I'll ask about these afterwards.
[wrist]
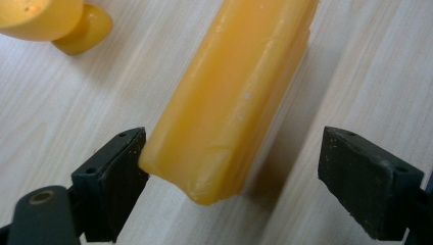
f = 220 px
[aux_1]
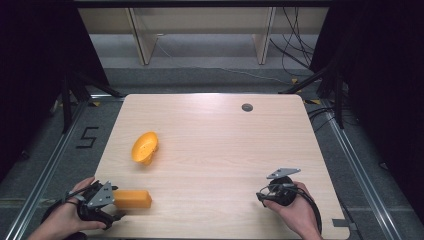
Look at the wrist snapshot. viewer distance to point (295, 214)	12cm.
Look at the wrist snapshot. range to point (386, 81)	13cm.
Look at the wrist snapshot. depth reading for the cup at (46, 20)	13cm.
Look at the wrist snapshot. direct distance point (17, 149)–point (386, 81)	26cm.
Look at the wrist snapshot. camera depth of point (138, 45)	17cm.
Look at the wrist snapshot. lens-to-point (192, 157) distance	8cm.
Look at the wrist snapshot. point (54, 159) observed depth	16cm.
